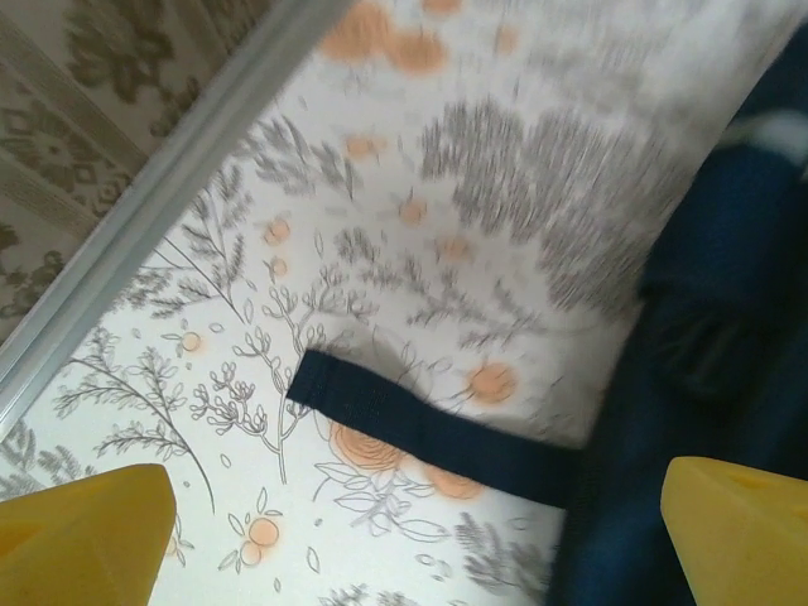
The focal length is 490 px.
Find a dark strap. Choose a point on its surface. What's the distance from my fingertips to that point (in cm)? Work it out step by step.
Where the fingertips would meet: pixel (417, 483), depth ≈ 9.4 cm
Dark strap: pixel (431, 437), depth ≈ 21.6 cm
Forward = object depth − fingertip depth = 21.6 − 9.4 = 12.2 cm
Right of the fingertips ≈ 0.8 cm
Down from the fingertips ≈ 2.4 cm
Total distance = √(forward² + right² + down²) = √(12.2² + 0.8² + 2.4²) = 12.5 cm
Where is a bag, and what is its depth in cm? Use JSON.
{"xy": [720, 291], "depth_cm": 18.2}
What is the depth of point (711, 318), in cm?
18.3
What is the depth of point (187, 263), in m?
0.246
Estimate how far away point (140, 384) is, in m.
0.231
